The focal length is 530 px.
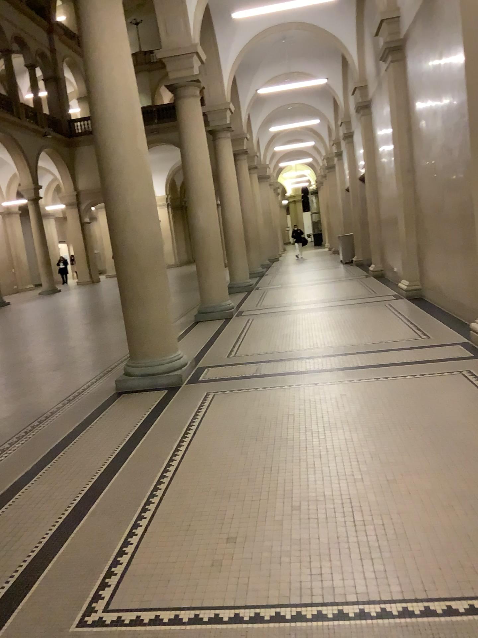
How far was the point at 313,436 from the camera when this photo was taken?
3.68 meters

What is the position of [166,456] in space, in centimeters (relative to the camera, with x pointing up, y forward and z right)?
(-99, 363, -49)

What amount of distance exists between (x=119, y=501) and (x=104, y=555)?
534 mm

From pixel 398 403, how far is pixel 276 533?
1.91m

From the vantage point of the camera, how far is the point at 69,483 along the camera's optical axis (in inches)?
133

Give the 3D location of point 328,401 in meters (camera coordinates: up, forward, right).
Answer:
(-0.73, 4.35, 0.74)

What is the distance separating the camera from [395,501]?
2709 mm

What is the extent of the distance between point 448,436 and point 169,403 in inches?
93.6

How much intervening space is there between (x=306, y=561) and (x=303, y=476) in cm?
81

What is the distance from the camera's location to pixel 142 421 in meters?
4.38

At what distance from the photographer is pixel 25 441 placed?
4.28m

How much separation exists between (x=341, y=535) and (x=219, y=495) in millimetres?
786

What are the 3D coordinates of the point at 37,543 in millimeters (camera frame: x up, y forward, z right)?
(-1186, 2721, -1030)

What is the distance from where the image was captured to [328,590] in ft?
6.94

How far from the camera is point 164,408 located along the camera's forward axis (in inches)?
182

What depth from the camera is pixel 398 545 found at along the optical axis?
2344mm

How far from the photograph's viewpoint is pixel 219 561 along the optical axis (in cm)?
239
